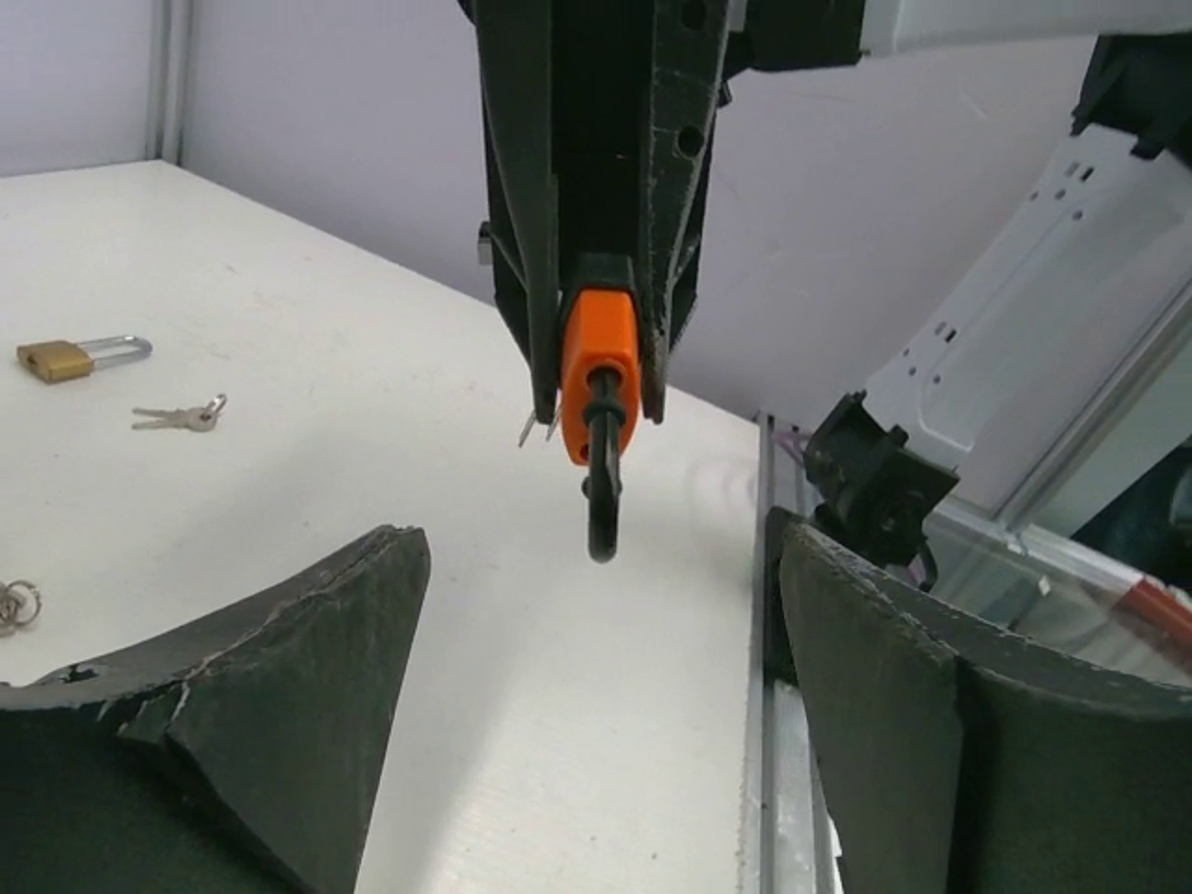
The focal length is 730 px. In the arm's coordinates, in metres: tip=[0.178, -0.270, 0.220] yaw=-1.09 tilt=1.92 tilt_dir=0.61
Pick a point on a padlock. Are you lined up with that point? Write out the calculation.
Padlock: pixel (56, 362)
Going straight down, the gripper lands: below the image
Gap right in the image ≈ -0.281 m
Gap up in the image ≈ 0.275 m
Image right, in the arm's axes = (cos(yaw), sin(yaw)) = (cos(-1.09), sin(-1.09)) = (0.462, -0.887)
Image up, in the arm's axes = (-sin(yaw), cos(yaw)) = (0.887, 0.462)
Move = gap right × image right + gap up × image up = -0.281 × (0.462, -0.887) + 0.275 × (0.887, 0.462) = (0.114, 0.376) m
Goal = tip + move = (0.178, -0.270) + (0.114, 0.376) = (0.292, 0.106) m
Distance to move = √(0.114² + 0.376²) = 0.393 m
Lined up (within 0.02 m)? 0.393 ≥ 0.02, so no
